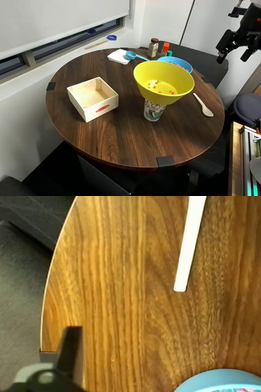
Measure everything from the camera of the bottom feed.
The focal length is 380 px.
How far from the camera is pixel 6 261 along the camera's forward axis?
114.4 cm

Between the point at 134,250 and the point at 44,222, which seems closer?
the point at 134,250

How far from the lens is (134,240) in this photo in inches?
13.67

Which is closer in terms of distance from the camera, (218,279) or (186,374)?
(218,279)

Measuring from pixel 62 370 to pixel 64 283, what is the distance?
0.251 meters

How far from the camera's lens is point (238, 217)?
0.335 meters

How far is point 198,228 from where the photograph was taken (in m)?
0.340

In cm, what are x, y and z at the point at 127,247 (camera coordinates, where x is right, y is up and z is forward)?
(-0.3, 4.2, 35.0)

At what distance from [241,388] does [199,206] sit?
161 millimetres

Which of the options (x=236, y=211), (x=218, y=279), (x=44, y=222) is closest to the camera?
(x=236, y=211)

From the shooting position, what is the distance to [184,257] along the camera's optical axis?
0.351 meters

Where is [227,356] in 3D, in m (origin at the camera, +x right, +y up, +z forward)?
(0.098, -0.064, 0.396)

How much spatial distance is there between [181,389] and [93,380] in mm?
98

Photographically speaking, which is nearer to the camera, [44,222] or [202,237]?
[202,237]

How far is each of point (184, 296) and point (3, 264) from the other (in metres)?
0.886

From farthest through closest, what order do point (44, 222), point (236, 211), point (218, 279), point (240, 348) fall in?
point (44, 222)
point (240, 348)
point (218, 279)
point (236, 211)

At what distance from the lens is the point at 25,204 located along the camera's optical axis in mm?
1391

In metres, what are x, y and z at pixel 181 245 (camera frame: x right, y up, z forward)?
(0.045, 0.044, 0.347)

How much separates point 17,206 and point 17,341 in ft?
1.705

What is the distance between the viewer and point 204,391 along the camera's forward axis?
34.0 cm

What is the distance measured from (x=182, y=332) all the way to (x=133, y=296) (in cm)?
6.3

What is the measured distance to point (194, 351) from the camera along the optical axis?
1.293 feet

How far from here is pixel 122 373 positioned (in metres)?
0.410
